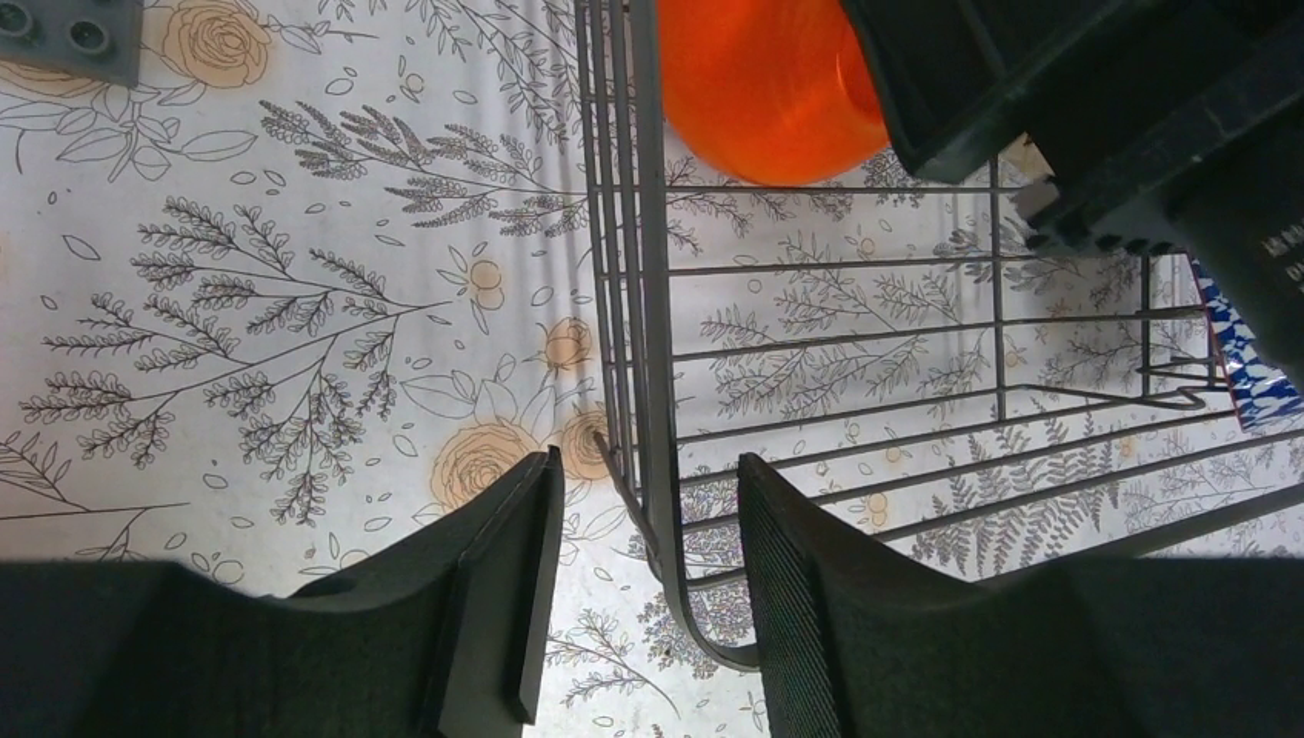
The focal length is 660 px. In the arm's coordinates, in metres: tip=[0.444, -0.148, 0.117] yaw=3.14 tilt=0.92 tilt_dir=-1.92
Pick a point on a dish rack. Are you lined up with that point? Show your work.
Dish rack: pixel (677, 506)
Going straight down, the gripper lands at: (645, 459)
Error right in the picture ≈ 0.003 m
Error up in the picture ≈ -0.009 m
Picture right, in the arm's axes = (cos(yaw), sin(yaw)) = (cos(3.14), sin(3.14)) = (-1.000, 0.002)
Picture up, in the arm's axes = (-sin(yaw), cos(yaw)) = (-0.002, -1.000)
Move = error right × picture right + error up × picture up = 0.003 × (-1.000, 0.002) + (-0.009) × (-0.002, -1.000) = (-0.003, 0.009) m
Target = tip + move = (0.444, -0.148) + (-0.003, 0.009) = (0.441, -0.139) m
Distance to move = √((-0.003)² + 0.009²) = 0.009 m
Lined up (within 0.02 m)? 0.009 < 0.02, so yes
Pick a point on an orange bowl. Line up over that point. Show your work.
Orange bowl: pixel (768, 88)
Going straight down, the gripper lands at: (645, 459)
Error right in the picture ≈ 0.057 m
Error up in the picture ≈ 0.107 m
Picture right, in the arm's axes = (cos(yaw), sin(yaw)) = (cos(3.14), sin(3.14)) = (-1.000, 0.002)
Picture up, in the arm's axes = (-sin(yaw), cos(yaw)) = (-0.002, -1.000)
Move = error right × picture right + error up × picture up = 0.057 × (-1.000, 0.002) + 0.107 × (-0.002, -1.000) = (-0.057, -0.107) m
Target = tip + move = (0.444, -0.148) + (-0.057, -0.107) = (0.387, -0.255) m
Distance to move = √((-0.057)² + (-0.107)²) = 0.121 m
Lined up before the move (within 0.02 m)? 0.121 ≥ 0.02, so no
